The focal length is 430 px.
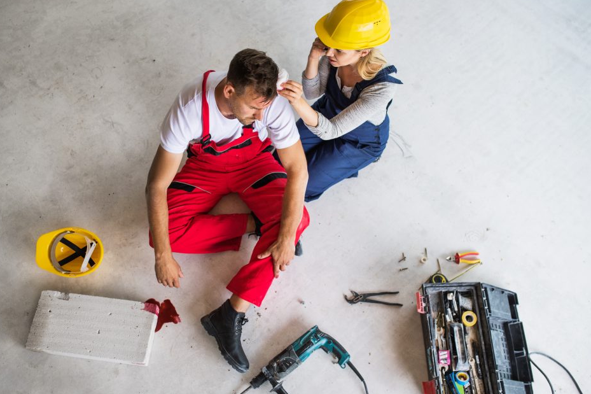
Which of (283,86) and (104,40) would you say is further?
(104,40)

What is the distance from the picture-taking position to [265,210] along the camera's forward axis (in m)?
1.87

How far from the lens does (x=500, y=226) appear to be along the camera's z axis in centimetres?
223

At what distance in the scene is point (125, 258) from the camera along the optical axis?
2030 mm

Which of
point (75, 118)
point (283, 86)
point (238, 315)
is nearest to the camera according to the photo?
point (283, 86)

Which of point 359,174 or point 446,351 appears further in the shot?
point 359,174

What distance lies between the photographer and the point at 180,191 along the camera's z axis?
188 centimetres

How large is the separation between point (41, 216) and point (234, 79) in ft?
4.31

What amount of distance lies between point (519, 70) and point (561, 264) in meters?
1.16

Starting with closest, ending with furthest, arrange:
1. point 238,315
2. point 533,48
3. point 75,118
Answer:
point 238,315 < point 75,118 < point 533,48

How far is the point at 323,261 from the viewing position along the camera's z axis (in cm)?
210

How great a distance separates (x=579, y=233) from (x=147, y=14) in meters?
2.66

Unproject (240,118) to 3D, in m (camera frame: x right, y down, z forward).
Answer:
(-0.20, -0.28, 1.53)

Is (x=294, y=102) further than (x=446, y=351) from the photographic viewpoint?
No

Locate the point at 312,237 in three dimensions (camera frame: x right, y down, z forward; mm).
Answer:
(81, 202, 2133)

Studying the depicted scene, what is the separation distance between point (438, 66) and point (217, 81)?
152cm

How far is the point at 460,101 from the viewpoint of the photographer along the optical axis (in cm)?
246

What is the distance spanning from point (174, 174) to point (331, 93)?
77 centimetres

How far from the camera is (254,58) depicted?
1.37 m

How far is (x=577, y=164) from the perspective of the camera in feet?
7.84

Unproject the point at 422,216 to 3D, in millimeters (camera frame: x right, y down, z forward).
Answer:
(653, 101, 2215)

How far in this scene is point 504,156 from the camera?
7.78ft

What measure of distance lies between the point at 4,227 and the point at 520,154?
268cm
